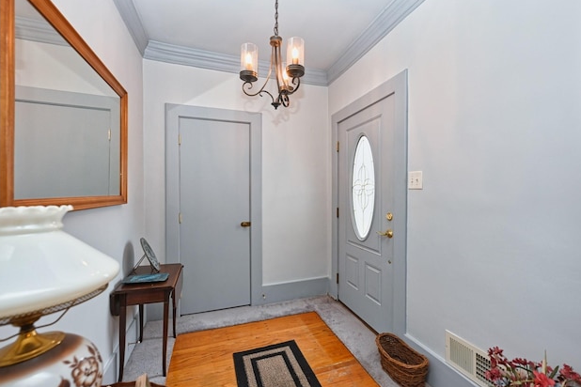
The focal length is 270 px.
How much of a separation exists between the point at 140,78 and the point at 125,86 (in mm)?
526

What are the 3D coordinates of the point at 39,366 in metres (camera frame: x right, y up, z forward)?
(-0.49, -0.34, 0.54)

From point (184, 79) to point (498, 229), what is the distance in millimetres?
2796

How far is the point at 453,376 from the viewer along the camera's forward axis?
1568mm

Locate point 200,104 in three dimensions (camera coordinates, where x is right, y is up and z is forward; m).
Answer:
(-0.90, 0.89, 2.69)

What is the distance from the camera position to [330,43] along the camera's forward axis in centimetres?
251

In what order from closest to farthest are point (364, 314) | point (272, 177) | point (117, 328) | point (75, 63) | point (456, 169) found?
point (75, 63)
point (456, 169)
point (117, 328)
point (364, 314)
point (272, 177)

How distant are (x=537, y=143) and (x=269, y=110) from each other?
90.1 inches

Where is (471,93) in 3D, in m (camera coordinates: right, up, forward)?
(1.00, 0.55, 1.47)

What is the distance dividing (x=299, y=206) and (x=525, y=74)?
2.20 meters

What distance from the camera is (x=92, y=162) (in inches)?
54.9

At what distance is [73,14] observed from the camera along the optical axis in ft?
4.12

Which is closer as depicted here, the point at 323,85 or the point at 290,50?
the point at 290,50

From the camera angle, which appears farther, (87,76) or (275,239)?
(275,239)

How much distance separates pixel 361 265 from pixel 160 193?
2041 mm

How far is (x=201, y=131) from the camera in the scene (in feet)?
8.88

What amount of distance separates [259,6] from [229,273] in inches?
95.8

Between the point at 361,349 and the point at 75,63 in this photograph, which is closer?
the point at 75,63

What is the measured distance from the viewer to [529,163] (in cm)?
121

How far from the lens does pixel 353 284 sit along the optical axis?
8.83 feet

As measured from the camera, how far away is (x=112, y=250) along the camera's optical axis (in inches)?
67.9

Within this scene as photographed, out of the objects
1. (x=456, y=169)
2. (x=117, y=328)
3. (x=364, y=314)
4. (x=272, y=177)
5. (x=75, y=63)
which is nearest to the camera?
(x=75, y=63)

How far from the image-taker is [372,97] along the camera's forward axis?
2.28 meters
